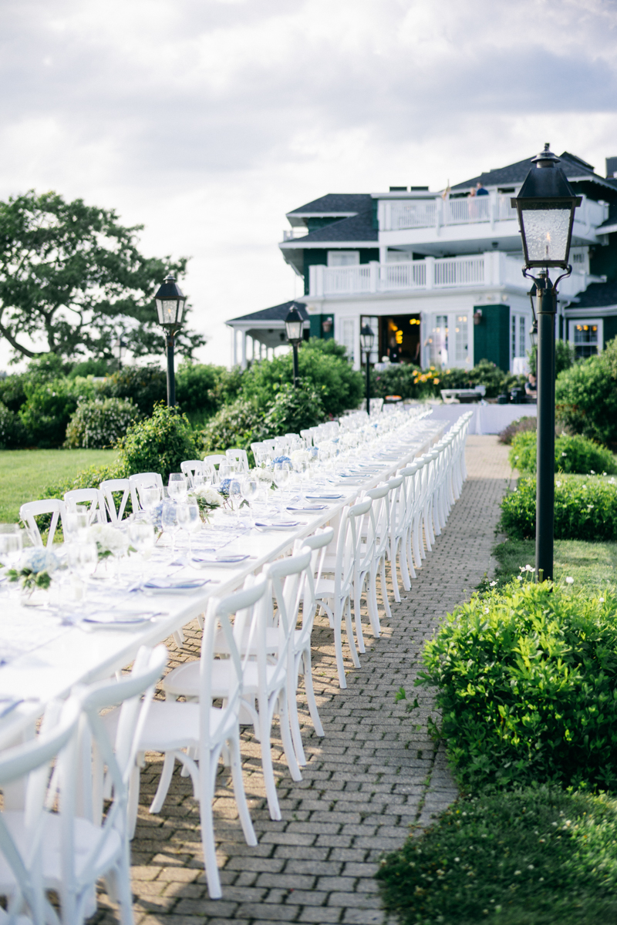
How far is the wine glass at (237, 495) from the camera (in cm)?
589.8
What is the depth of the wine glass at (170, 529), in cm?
452.3
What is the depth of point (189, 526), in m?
4.469
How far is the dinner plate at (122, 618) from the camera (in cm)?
351.0
